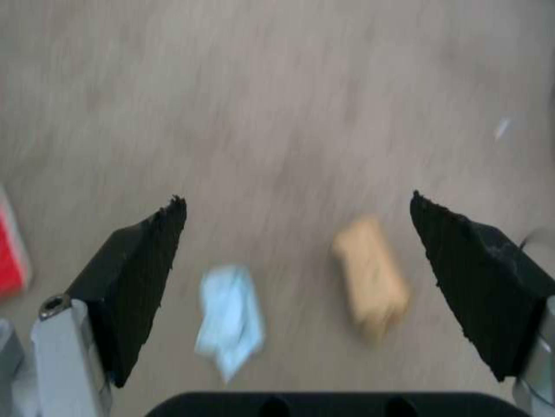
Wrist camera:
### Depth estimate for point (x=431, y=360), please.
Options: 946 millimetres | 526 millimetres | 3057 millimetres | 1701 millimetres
526 millimetres

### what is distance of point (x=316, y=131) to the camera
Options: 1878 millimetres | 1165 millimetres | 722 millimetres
722 millimetres

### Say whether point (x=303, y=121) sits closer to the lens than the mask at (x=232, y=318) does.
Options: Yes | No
No

